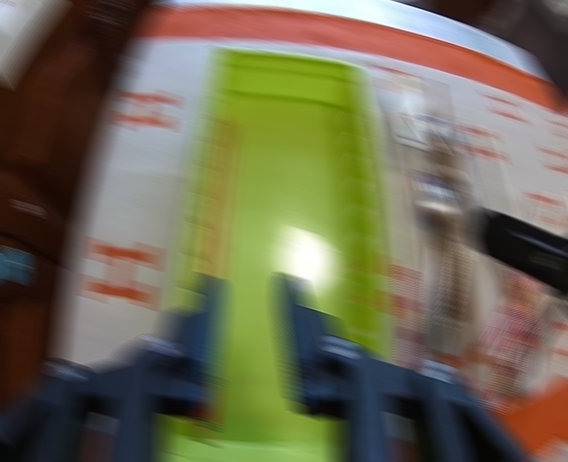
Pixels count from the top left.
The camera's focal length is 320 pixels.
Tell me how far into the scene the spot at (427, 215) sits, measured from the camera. Depth: 25.0 cm.
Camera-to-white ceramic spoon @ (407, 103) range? The white ceramic spoon @ (407, 103) sits about 29.3 cm away.
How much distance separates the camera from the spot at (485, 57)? Close to 37.7 cm.
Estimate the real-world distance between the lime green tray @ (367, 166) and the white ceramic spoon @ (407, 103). Around 13.4 cm, point to point.
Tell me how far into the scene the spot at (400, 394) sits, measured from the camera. Estimated at 7.2 cm.
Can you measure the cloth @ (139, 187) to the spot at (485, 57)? About 52.0 cm apart.
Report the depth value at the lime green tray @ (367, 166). About 21.5 cm.
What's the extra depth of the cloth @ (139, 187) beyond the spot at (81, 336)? Something like 4.6 cm.
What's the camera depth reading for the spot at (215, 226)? 22.0 cm from the camera.
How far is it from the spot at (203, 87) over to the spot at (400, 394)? Roughly 28.8 cm.
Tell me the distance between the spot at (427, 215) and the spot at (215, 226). My estimate is 17.1 cm.
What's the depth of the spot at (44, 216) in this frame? 30.9 cm from the camera.
